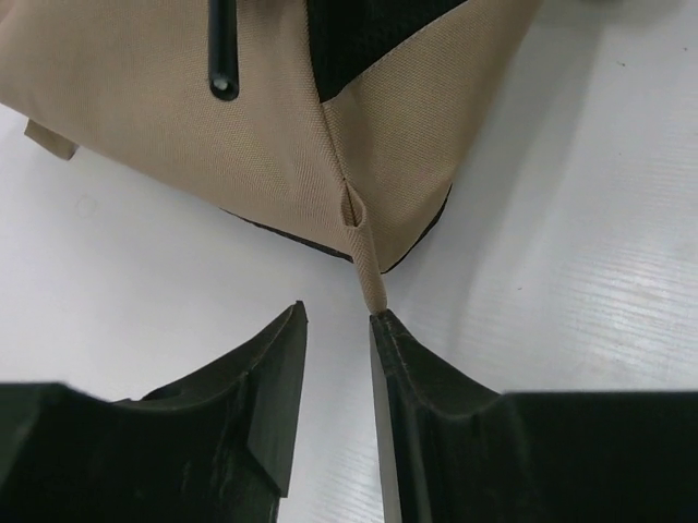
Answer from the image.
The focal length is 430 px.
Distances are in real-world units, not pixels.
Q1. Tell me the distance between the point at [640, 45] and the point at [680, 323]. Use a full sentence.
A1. The straight-line distance between the point at [640, 45] and the point at [680, 323] is 7.5 inches.

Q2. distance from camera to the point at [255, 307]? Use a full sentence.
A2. Measured from the camera, the point at [255, 307] is 10.9 inches away.

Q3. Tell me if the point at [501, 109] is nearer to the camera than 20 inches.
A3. Yes

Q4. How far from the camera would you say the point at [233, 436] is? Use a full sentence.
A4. The z-distance from the camera to the point at [233, 436] is 2.9 inches.

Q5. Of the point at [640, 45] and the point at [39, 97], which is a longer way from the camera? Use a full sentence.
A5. Comparing how far the point at [640, 45] and the point at [39, 97] are from the camera, the farther is the point at [640, 45].

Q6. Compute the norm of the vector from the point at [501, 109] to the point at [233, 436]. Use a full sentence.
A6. Between the point at [501, 109] and the point at [233, 436], the distance is 11.0 inches.

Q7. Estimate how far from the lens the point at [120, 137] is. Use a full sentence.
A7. The camera sees the point at [120, 137] at a depth of 7.4 inches.

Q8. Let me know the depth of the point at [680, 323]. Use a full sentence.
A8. The camera sees the point at [680, 323] at a depth of 8.3 inches.

